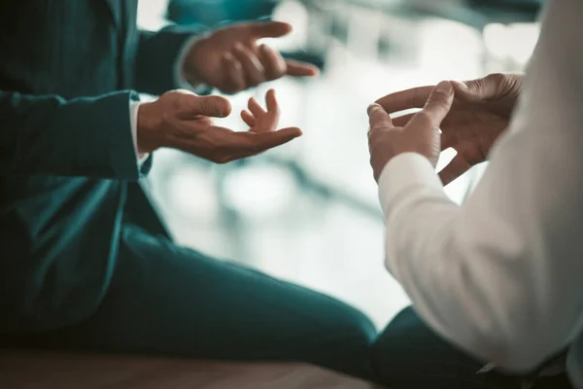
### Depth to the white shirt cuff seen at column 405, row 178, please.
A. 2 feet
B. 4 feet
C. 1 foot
B

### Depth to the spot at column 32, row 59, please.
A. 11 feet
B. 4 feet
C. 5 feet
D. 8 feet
C

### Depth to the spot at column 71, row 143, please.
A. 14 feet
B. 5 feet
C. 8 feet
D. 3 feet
B

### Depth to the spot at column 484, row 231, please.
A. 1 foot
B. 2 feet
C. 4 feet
C

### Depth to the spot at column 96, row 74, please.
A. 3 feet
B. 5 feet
B

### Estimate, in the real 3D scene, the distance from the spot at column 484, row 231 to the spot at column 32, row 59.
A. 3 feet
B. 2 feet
A

